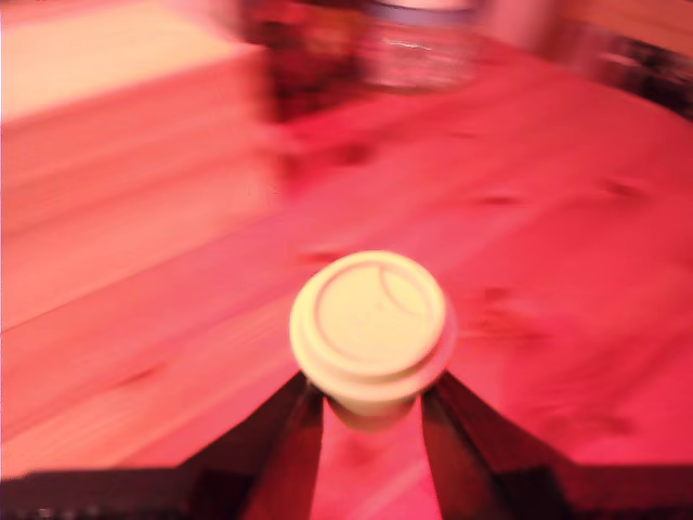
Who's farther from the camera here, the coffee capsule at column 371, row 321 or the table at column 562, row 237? the table
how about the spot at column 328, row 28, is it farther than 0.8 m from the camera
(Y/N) N
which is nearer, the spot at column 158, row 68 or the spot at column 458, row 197 the spot at column 158, row 68
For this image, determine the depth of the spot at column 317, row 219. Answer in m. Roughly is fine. 0.40 m
